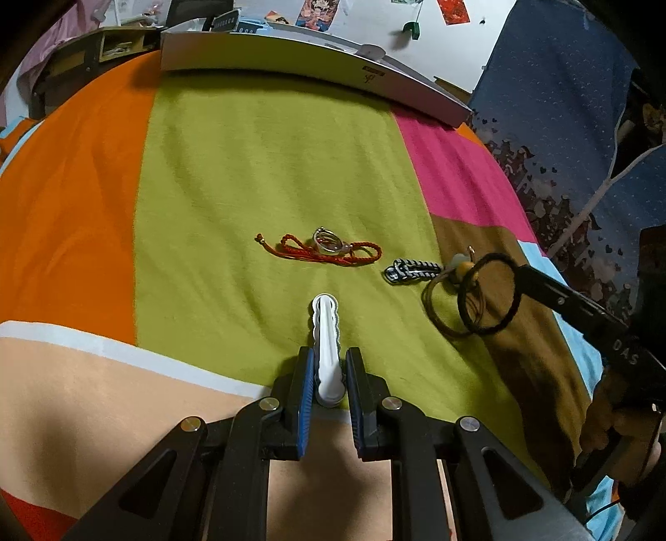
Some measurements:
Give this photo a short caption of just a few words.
Gripper reaching for a white clip
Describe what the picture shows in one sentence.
A black two-jawed gripper is positioned around a white clip on a multicoloured cloth, with a red cord, a ring and hair ties nearby and another hand-held gripper on the right.
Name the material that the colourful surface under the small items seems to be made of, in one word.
Fabric
Give me the direct distance from the orange bead at pixel (x=464, y=269) to the white hair clip at pixel (x=326, y=333).
125mm.
Looking at this photo, what's the depth of the orange bead at pixel (x=464, y=269)?
179mm.
